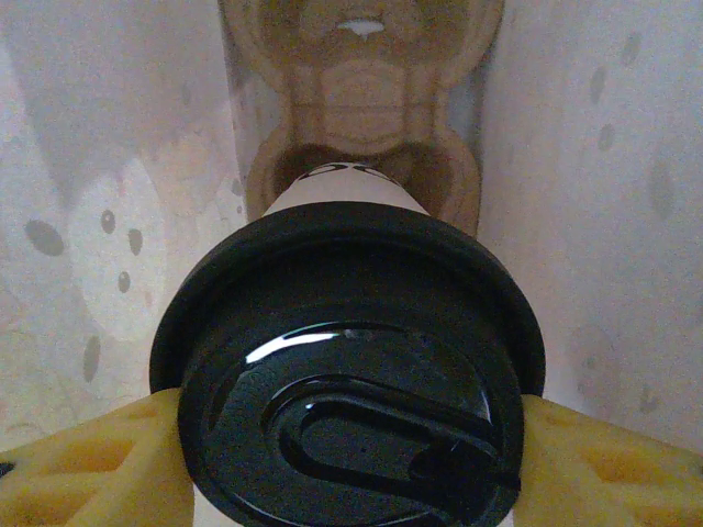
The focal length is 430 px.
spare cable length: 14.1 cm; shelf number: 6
distance from camera to the takeout coffee at [352, 331], in millimeters? Answer: about 74 mm
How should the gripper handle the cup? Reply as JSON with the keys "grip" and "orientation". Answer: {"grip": "gentle but secure, without crushing it or popping the lid off", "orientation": "keep it upright in case there is liquid inside"}
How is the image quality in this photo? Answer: Grainy and rather dim
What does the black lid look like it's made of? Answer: Shiny plastic
the moulded pulp carrier at [363, 66] vs the surface at [330, 351], which is further away Answer: the moulded pulp carrier at [363, 66]
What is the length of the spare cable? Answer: 14.1 cm
